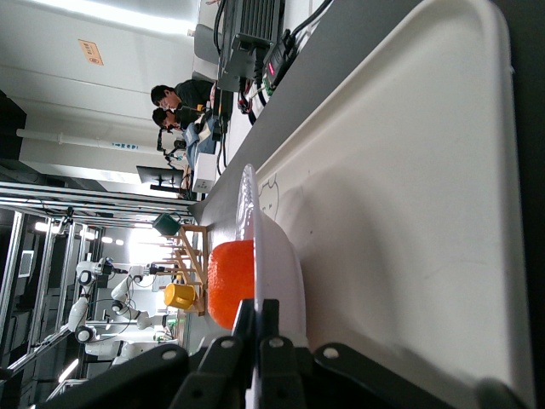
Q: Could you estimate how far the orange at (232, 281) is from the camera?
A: 21.4 cm
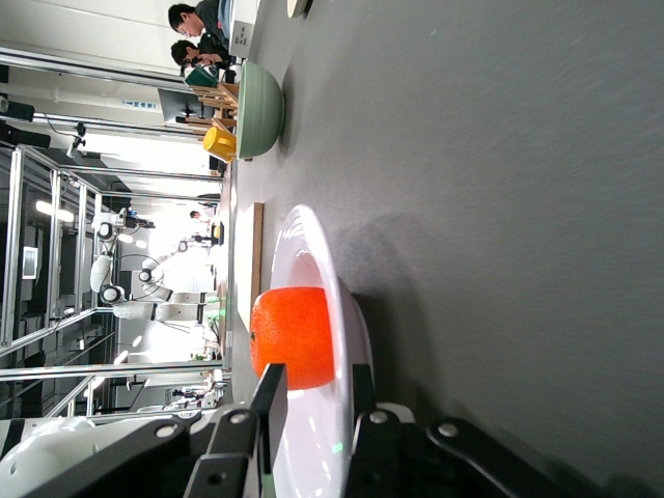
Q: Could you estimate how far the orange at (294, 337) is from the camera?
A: 21.2 cm
